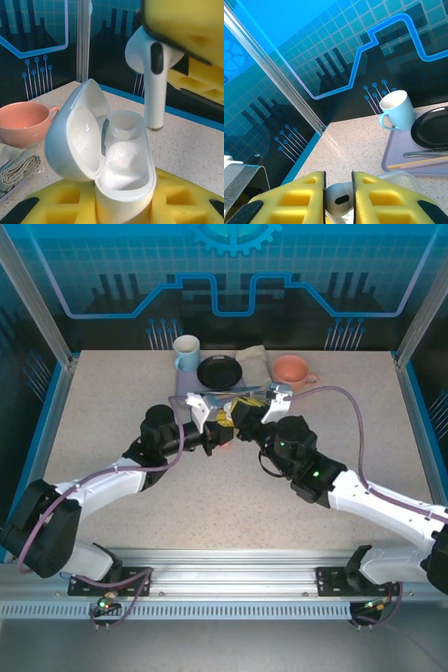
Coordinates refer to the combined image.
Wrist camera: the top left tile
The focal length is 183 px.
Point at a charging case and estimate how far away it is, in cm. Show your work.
Pixel: (123, 187)
Edge pixels: (63, 105), (150, 202)
Size in pixels = sqrt((150 - 63)**2 + (202 - 105)**2) = 130 px
True size ~ 4.3 cm
Depth = focal length * true size / size in pixels = 183 * 4.3 / 130 = 6.1 cm
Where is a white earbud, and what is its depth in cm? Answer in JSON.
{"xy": [153, 79], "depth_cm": 5.0}
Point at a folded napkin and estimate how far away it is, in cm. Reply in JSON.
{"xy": [15, 169], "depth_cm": 32.1}
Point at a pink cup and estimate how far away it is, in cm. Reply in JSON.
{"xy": [20, 122], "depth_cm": 45.2}
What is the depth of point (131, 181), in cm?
6.2
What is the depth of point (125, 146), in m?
0.07
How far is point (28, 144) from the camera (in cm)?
40.2
